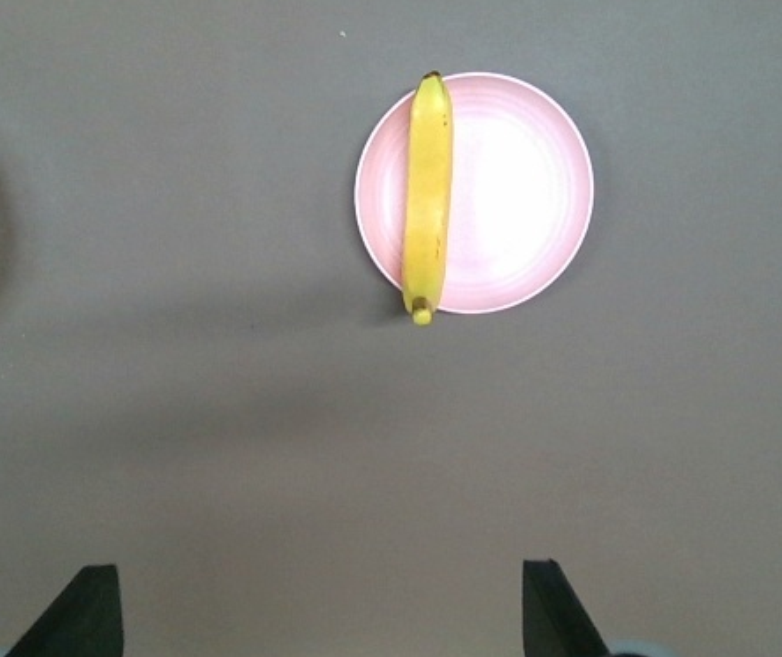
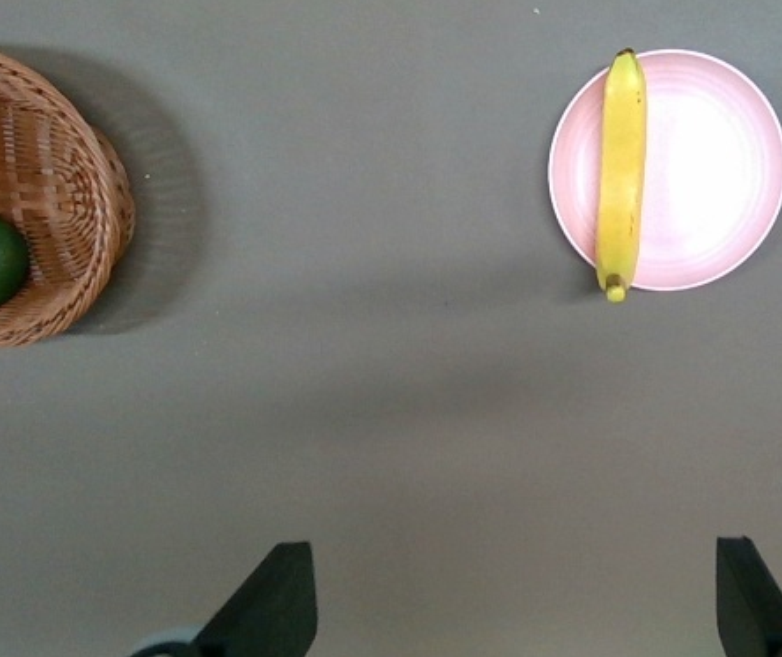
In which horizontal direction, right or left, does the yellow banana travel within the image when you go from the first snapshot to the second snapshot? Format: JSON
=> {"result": "right"}
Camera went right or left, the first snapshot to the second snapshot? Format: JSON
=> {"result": "left"}
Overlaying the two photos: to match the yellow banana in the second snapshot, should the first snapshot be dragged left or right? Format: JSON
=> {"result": "right"}
